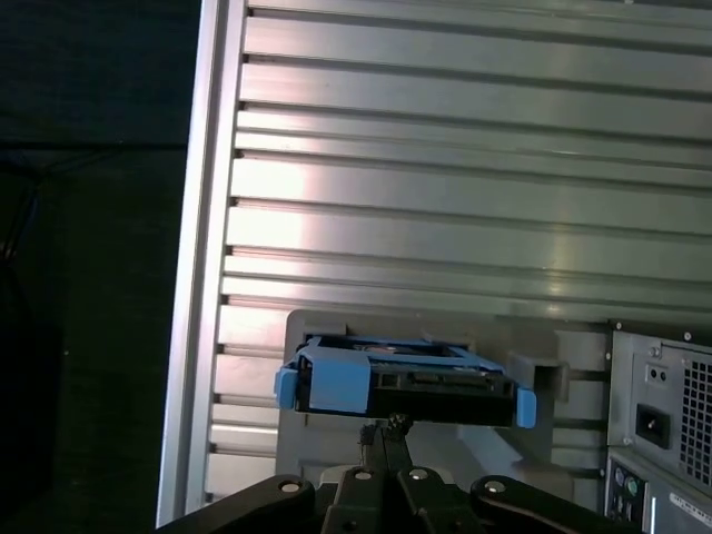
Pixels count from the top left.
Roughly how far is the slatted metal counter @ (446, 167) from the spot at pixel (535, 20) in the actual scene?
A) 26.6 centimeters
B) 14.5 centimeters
B
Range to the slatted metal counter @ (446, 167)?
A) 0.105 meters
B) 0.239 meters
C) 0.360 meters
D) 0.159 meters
C
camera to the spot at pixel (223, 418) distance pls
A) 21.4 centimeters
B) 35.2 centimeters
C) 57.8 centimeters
B
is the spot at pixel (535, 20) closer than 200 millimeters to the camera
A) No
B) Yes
A
